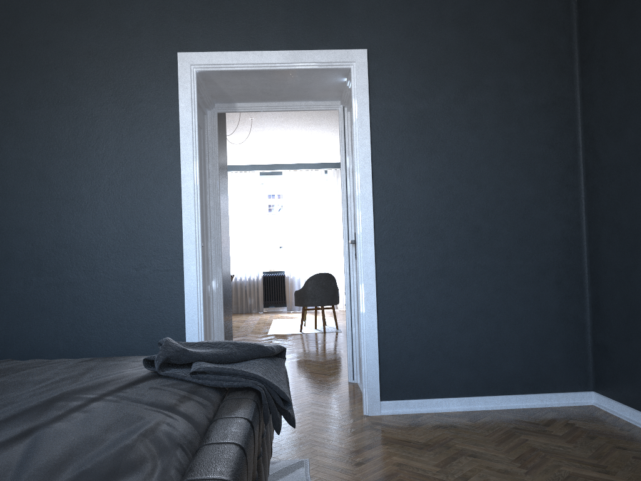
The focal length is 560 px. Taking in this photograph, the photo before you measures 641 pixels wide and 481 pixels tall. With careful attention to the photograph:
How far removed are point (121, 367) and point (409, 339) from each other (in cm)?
202

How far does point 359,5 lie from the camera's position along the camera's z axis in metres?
3.51

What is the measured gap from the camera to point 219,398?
1733 millimetres

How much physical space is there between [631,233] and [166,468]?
9.38 feet

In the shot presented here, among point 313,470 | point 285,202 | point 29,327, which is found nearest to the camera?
point 313,470

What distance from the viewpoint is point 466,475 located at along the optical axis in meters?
2.43

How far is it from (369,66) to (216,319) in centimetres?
219

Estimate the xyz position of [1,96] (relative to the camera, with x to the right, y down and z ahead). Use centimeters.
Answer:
(-195, -94, 339)

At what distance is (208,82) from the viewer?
386 centimetres

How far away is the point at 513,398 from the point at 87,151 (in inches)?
120

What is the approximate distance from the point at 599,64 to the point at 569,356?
70.7 inches

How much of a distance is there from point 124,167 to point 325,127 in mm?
5381

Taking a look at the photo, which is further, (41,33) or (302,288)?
(302,288)

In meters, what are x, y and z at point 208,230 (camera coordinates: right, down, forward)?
(-0.87, -0.14, 4.28)

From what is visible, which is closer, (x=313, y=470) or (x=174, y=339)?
(x=313, y=470)

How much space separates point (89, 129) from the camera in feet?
11.2

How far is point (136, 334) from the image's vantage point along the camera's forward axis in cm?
339

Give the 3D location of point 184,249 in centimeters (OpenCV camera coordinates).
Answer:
(-83, 0, 339)

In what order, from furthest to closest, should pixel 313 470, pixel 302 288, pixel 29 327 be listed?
pixel 302 288
pixel 29 327
pixel 313 470

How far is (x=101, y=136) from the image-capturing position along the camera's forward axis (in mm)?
3412

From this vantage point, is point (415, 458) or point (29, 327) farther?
point (29, 327)

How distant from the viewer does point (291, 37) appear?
348 cm

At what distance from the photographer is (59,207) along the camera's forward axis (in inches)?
134
